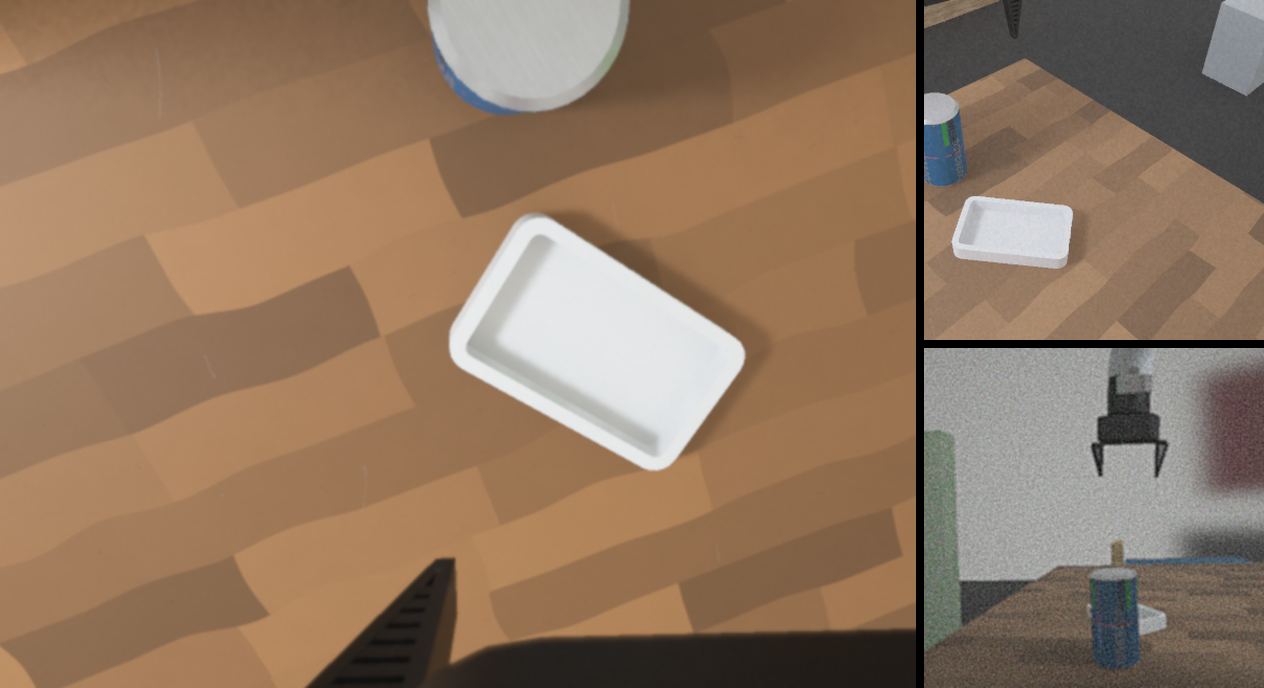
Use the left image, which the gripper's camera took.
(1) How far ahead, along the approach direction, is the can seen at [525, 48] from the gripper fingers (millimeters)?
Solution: That'd be 126 mm.
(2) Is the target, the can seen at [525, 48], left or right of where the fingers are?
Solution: My answer: left.
